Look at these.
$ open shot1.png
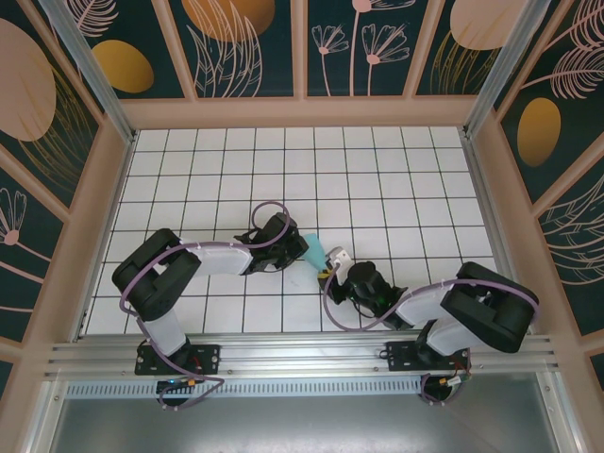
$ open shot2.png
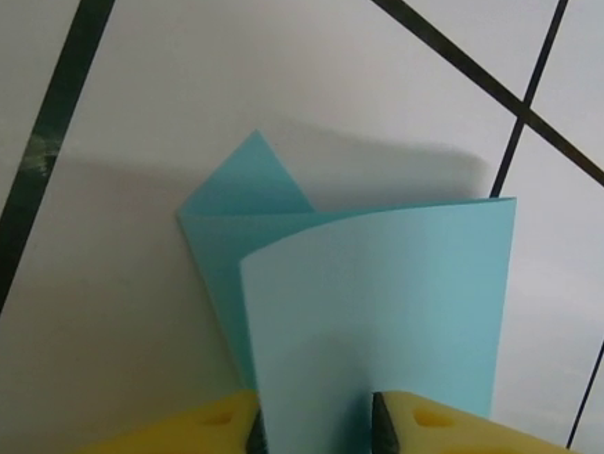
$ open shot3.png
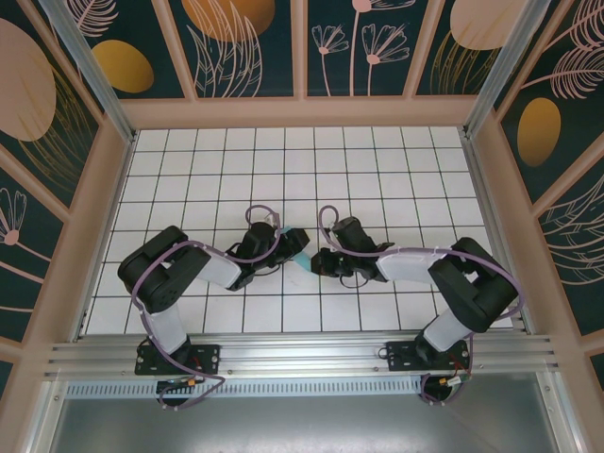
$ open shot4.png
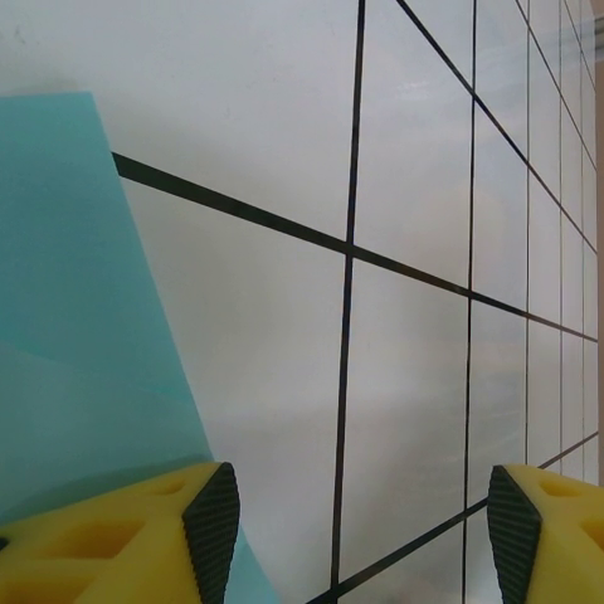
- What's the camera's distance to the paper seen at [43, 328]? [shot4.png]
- 0.08 m.
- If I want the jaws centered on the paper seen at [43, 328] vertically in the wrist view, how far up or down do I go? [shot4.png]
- Move 0.03 m up.
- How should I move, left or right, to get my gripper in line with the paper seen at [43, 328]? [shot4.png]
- Left.
